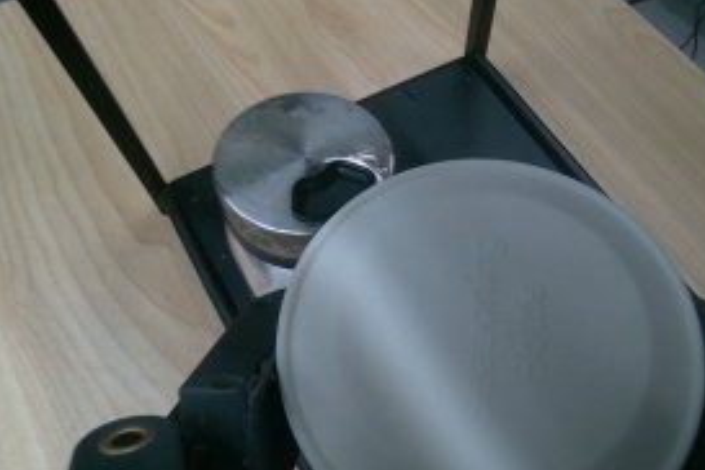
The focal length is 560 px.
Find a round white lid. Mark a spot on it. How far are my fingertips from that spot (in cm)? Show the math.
Where the fingertips would meet: pixel (461, 328), depth ≈ 11.2 cm
Round white lid: pixel (491, 342), depth ≈ 7.0 cm
Forward = object depth - fingertip depth = 7.0 - 11.2 = -4.2 cm
Right of the fingertips ≈ 0.0 cm
Down from the fingertips ≈ -0.1 cm
Total distance = sqrt(forward^2 + right^2 + down^2) = sqrt((-4.2)^2 + 0.0^2 + (-0.1)^2) = 4.2 cm
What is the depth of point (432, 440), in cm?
6.7
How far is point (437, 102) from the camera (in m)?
0.331
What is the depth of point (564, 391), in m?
0.069
